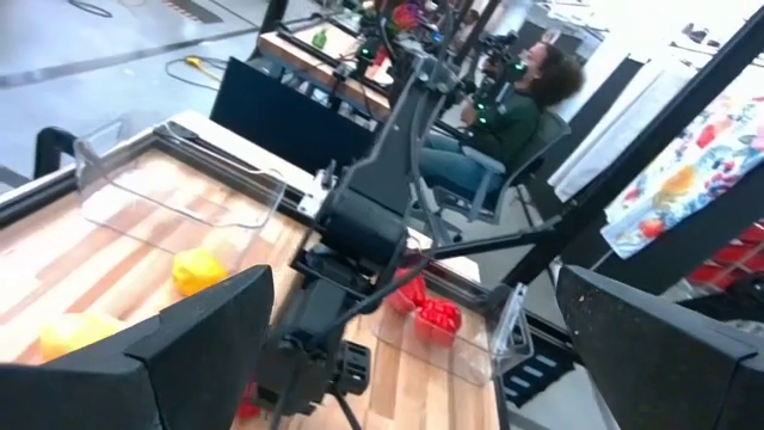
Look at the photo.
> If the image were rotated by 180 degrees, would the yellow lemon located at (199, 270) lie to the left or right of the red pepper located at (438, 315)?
right
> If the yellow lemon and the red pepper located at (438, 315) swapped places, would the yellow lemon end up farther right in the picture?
yes
